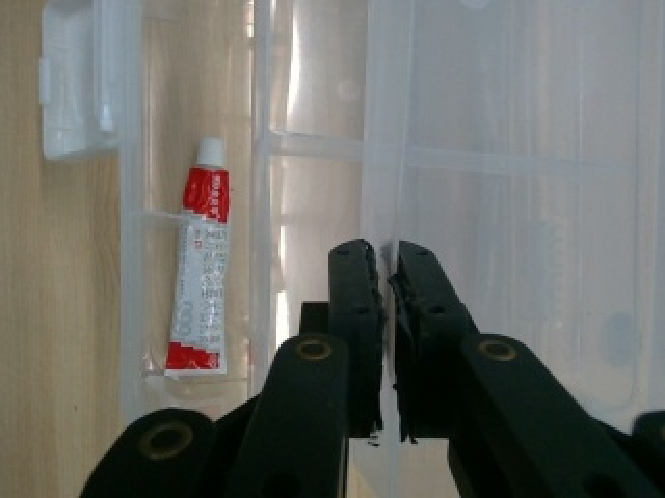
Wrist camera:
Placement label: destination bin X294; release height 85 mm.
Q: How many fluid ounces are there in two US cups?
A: 16 US fluid ounces
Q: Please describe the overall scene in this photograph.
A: A clear plastic container with divided compartments rests on a light wood-grain surface, and a red and white tube with a pale cap lies in the left part of the view. A black two-fingered gripper extends into the view from the bottom, with its jaws close together.
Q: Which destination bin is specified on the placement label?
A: Bin X294
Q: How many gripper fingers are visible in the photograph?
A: Two fingers
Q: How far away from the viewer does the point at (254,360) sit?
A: About 10.9 inches.
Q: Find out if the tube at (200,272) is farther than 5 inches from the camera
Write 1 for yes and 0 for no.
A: 1
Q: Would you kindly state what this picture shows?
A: The picture shows a black robotic gripper positioned over a transparent compartmented container, with a red and white tube to its left.
